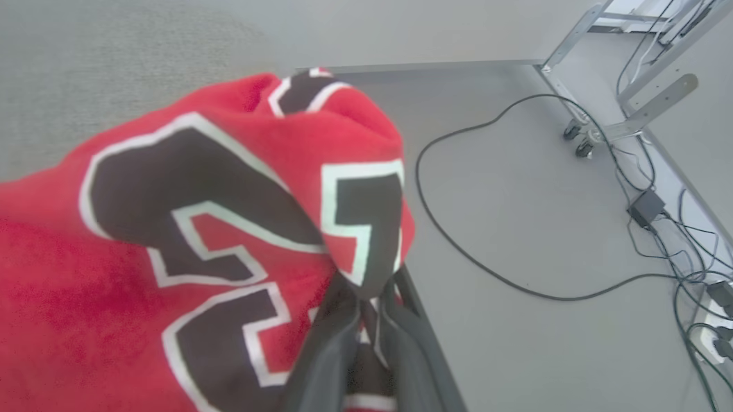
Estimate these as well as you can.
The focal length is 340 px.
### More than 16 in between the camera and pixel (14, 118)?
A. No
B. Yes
A.

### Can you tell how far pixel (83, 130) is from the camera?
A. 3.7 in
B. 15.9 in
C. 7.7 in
C.

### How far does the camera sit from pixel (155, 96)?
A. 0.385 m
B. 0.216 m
B.

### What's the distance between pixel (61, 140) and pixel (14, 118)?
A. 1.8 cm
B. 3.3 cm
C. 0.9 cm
B.

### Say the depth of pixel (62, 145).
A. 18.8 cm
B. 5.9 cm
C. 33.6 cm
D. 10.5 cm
A.

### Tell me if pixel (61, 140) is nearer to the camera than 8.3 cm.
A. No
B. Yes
A.

